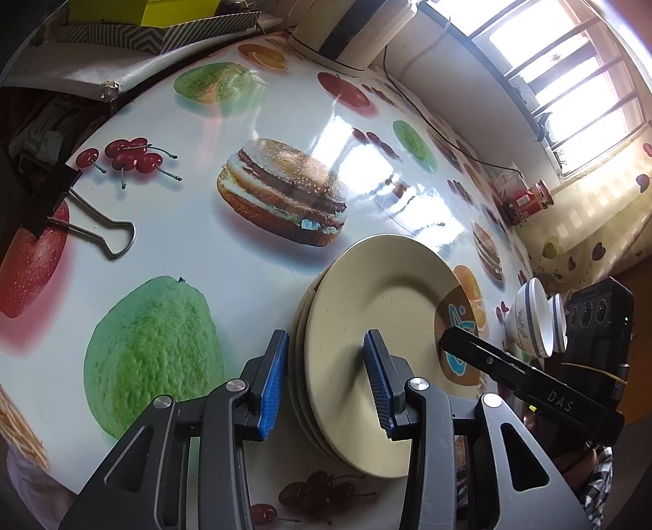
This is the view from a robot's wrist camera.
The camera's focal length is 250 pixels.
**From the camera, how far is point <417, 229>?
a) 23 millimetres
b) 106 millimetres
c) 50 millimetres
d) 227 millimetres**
d) 227 millimetres

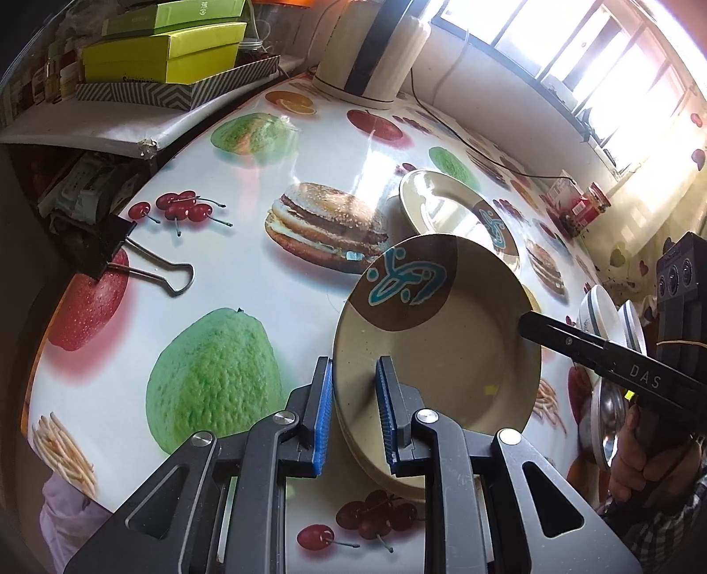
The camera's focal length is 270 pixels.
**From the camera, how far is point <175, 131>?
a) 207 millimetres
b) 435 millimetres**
a) 207 millimetres

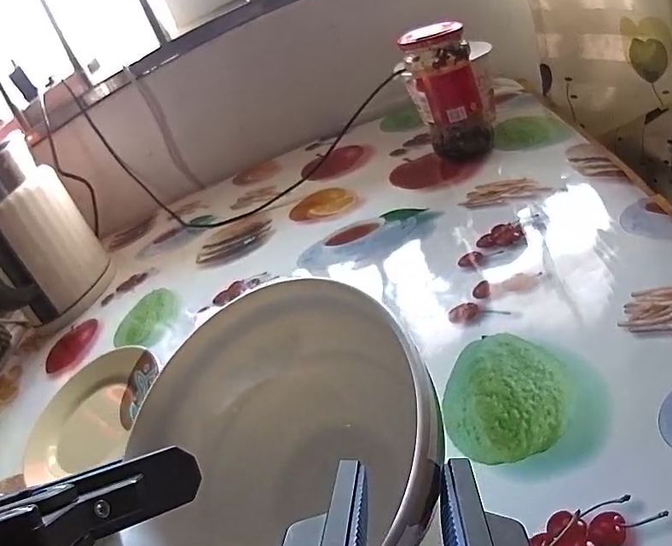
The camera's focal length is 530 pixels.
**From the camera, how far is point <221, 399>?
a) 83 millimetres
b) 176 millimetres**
b) 176 millimetres

